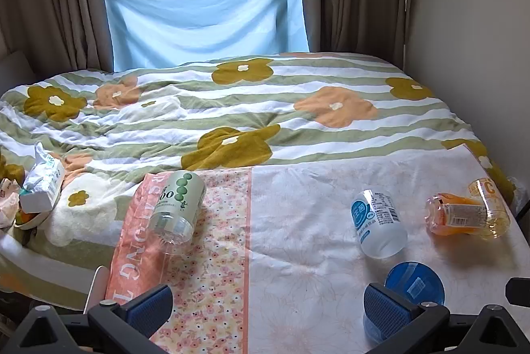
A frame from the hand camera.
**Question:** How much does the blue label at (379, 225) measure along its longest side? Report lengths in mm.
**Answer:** Approx. 89 mm.

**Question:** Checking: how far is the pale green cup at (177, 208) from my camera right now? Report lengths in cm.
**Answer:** Approx. 36.7 cm.

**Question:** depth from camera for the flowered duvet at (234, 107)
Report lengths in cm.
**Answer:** Approx. 99.3 cm.

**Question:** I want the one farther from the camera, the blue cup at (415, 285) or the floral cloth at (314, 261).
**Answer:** The floral cloth.

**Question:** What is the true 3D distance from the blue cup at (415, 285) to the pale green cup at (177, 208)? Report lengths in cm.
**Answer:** Approx. 28.6 cm.

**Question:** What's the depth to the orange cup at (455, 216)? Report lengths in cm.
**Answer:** Approx. 34.7 cm.

